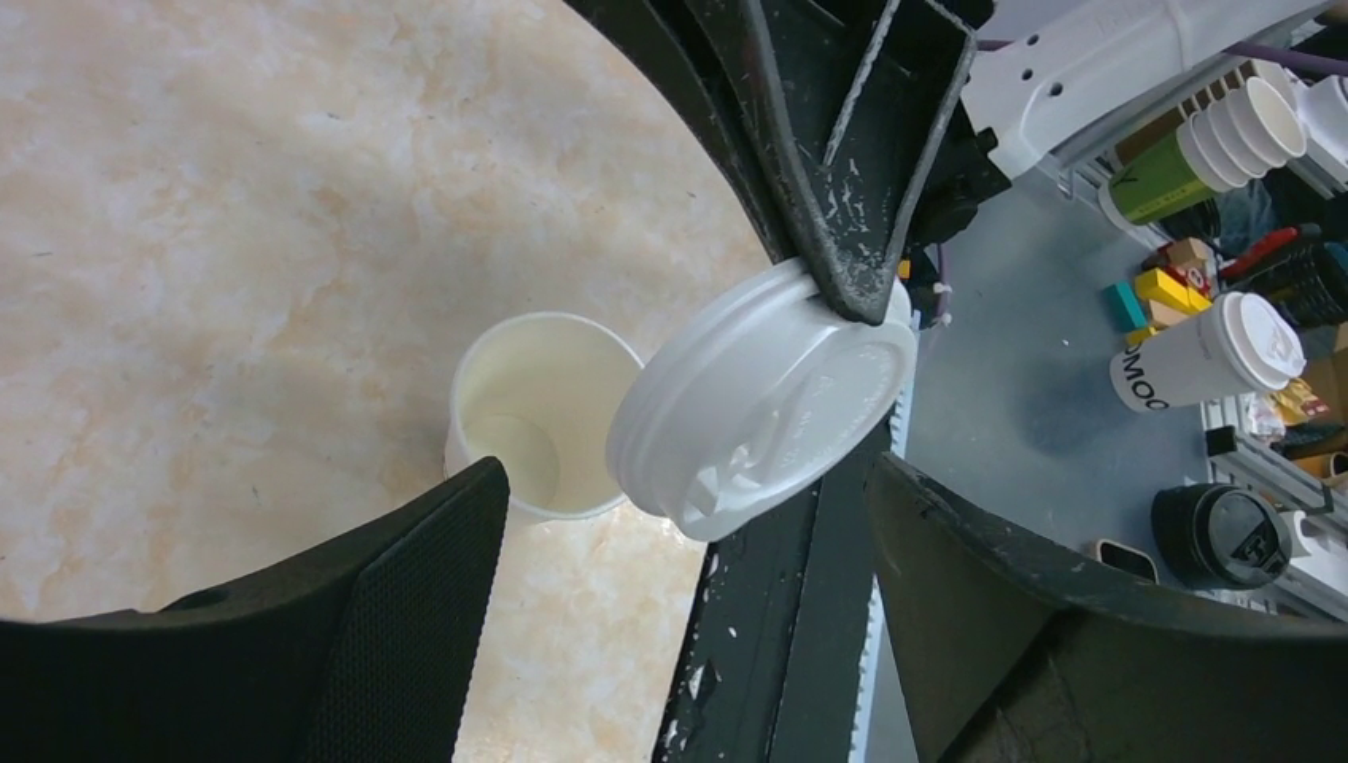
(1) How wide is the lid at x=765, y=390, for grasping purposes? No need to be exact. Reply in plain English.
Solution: The true width of the lid at x=765, y=390 is 65 mm.
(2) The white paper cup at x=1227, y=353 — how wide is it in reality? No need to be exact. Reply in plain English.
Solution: A gripper closing on the white paper cup at x=1227, y=353 needs an opening of about 74 mm.
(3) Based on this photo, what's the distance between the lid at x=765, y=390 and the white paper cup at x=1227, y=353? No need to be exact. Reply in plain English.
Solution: The distance from the lid at x=765, y=390 to the white paper cup at x=1227, y=353 is 606 mm.
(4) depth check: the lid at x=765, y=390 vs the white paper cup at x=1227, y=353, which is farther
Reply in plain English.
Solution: Checking the lid at x=765, y=390 against the white paper cup at x=1227, y=353, the farther from the camera turns out to be the white paper cup.
